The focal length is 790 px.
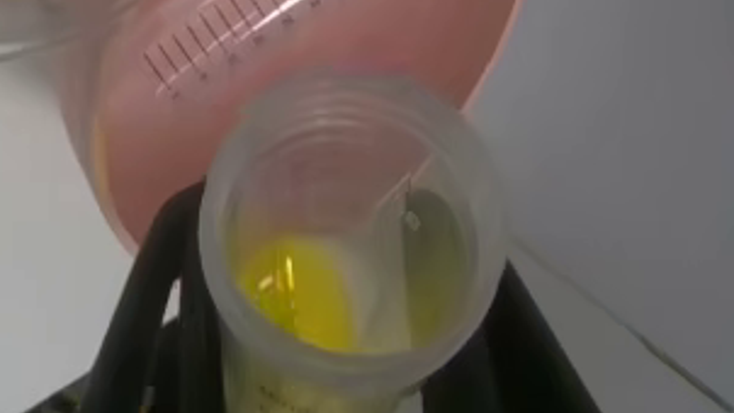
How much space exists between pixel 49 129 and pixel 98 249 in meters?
0.066

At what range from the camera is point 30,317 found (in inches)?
11.68

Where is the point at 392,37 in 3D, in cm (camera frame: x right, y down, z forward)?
(0.8, -5.8, 27.9)

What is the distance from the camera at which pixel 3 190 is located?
0.250 metres

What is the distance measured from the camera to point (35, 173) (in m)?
0.256

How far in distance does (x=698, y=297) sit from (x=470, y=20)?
167 mm

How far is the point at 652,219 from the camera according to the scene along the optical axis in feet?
1.150

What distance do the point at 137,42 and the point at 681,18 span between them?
18.7 cm

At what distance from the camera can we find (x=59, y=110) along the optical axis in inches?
9.74

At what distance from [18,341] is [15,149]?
9.5 centimetres

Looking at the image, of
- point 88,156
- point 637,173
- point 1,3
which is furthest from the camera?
point 637,173

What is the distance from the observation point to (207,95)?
0.870ft

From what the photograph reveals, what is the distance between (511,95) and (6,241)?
232mm

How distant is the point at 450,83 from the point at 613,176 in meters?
0.113

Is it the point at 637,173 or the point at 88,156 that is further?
the point at 637,173

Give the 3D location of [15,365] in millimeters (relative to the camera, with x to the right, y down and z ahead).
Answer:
(-145, 66, 308)

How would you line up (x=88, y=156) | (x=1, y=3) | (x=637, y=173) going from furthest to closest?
(x=637, y=173), (x=1, y=3), (x=88, y=156)

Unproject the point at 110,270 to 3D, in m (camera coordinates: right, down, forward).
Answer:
(-0.106, 0.026, 0.314)

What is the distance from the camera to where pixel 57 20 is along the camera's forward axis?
0.746ft

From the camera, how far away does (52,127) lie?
0.250 meters

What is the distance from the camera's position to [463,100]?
0.904ft

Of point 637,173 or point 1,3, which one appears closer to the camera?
point 1,3
